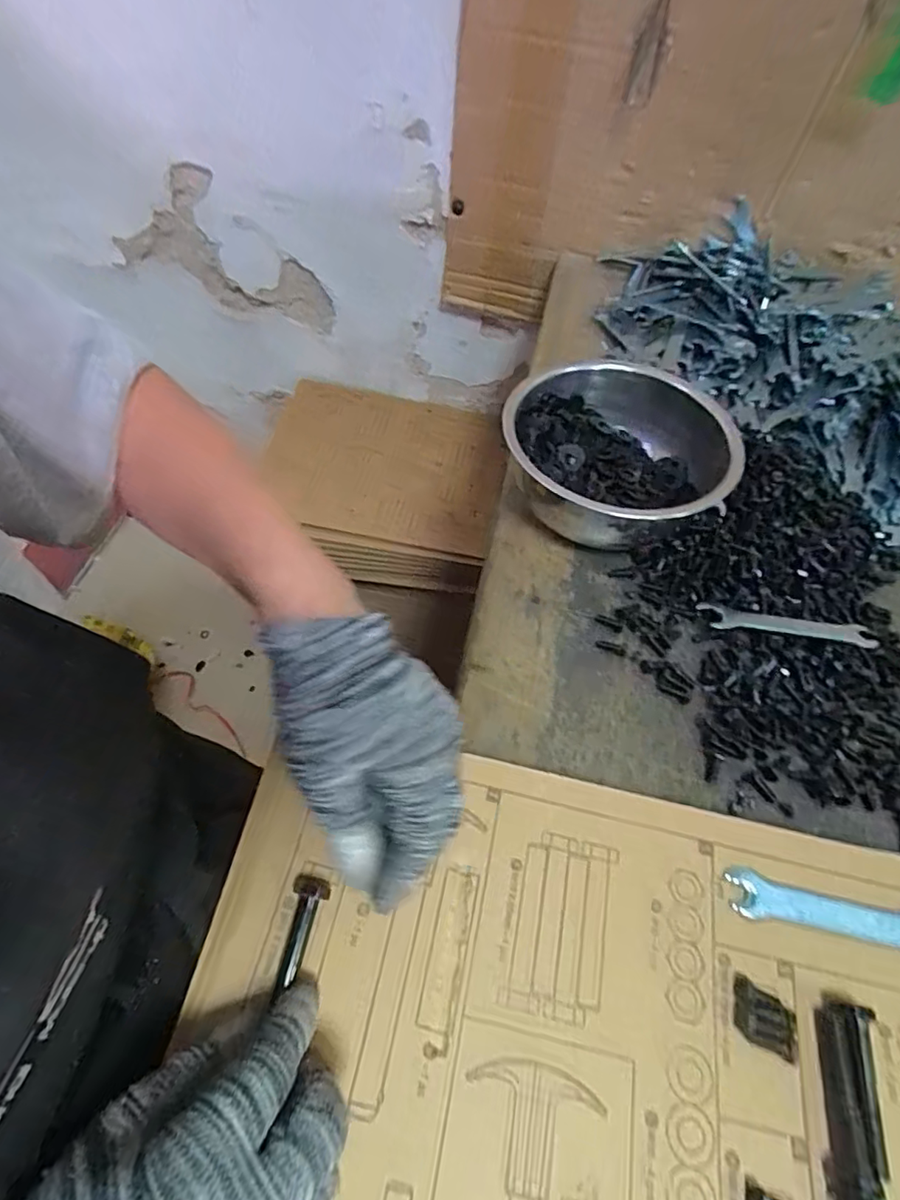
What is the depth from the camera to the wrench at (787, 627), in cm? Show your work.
Edge pixels: (705, 615), (877, 641)
Real size across the view ≈ 12.0 cm
Apparent size = √((877 − 705)² + (641 − 615)²) = 174 px
Focal length ≈ 550 px
Distance = focal length × real size / apparent size = 550 × 12.0 / 174 = 37.9 cm
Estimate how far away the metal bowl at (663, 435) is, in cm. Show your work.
Edge pixels: (509, 455), (746, 457)
Real size across the view ≈ 18.6 cm
Apparent size = √((746 − 509)² + (457 − 455)²) = 237 px
Distance = focal length × real size / apparent size = 550 × 18.6 / 237 = 43.2 cm
